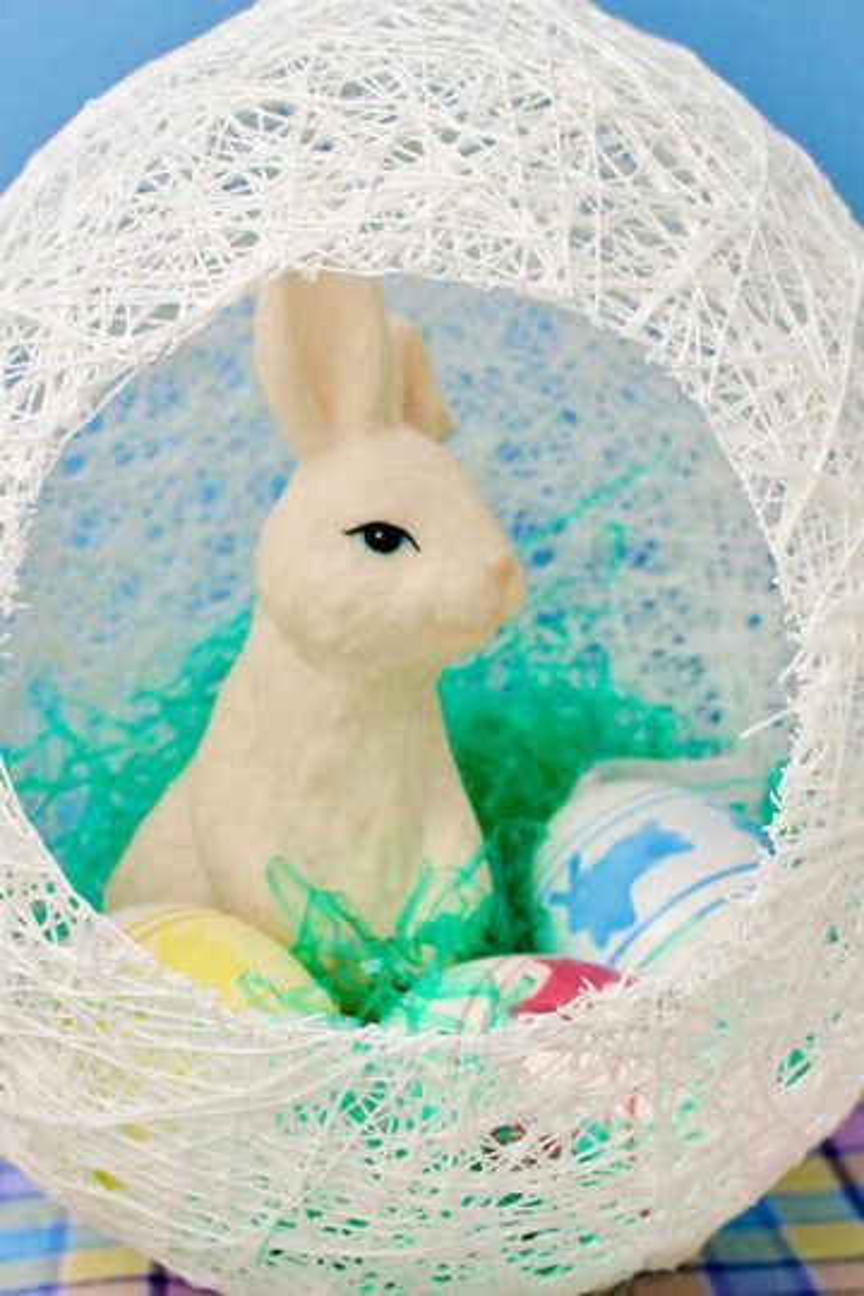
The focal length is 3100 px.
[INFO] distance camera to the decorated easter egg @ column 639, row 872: 23in
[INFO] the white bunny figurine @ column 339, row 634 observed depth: 23in
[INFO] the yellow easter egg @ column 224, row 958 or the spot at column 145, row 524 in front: the yellow easter egg @ column 224, row 958
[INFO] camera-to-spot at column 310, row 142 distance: 21in
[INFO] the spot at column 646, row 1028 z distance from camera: 20in
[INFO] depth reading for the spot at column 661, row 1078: 20in
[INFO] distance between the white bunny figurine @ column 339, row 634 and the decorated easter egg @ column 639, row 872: 3in
